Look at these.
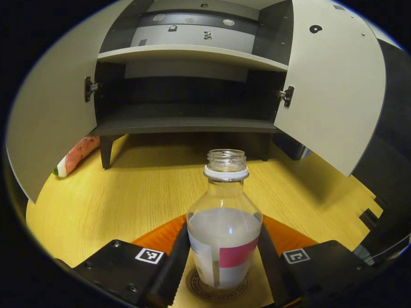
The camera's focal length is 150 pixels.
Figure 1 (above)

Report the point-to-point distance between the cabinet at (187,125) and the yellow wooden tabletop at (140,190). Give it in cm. around 16.5 cm
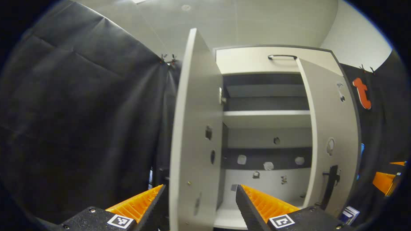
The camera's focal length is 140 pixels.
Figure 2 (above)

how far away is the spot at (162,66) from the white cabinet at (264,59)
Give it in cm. around 69.4 cm
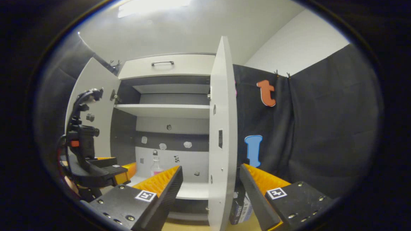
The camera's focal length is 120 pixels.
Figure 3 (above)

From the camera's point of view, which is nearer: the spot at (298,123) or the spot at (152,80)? the spot at (152,80)
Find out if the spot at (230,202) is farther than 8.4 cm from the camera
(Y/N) Y
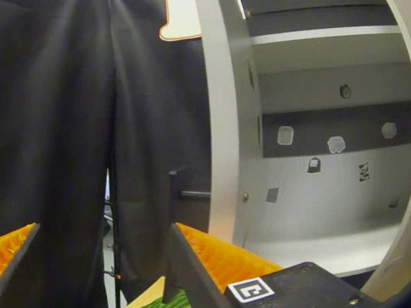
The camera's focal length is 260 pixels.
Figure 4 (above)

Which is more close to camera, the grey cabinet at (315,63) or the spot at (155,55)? the grey cabinet at (315,63)
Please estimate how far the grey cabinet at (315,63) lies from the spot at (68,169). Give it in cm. around 65.7 cm
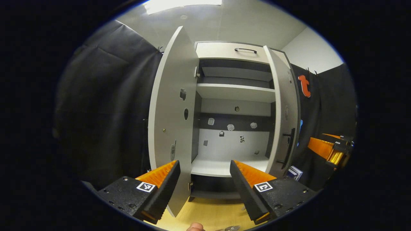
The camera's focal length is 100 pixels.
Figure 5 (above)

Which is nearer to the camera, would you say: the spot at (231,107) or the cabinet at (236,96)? the cabinet at (236,96)
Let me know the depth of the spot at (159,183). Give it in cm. around 7.8 cm
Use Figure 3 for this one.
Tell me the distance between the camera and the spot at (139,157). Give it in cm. around 60.7 cm
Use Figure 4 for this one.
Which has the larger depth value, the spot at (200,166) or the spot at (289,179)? the spot at (200,166)
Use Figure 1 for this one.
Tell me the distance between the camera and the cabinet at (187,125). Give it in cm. around 27.5 cm
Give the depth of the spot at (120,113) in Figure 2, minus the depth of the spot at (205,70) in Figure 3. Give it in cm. 11.0 cm
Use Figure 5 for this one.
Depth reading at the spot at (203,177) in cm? around 55.9 cm
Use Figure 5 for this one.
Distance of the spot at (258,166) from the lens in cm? around 45.6 cm
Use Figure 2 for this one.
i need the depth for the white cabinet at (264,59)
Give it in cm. around 47.0 cm
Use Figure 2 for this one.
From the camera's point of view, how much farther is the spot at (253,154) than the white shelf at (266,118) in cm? around 13.3 cm
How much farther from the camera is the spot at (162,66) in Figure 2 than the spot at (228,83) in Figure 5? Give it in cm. 23.0 cm
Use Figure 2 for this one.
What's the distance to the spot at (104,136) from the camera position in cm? around 46.7 cm
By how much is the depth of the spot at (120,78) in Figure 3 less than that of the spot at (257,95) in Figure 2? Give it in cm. 27.2 cm
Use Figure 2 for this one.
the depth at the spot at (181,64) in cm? around 95.6 cm
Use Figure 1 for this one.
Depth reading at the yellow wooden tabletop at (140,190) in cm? around 25.4 cm
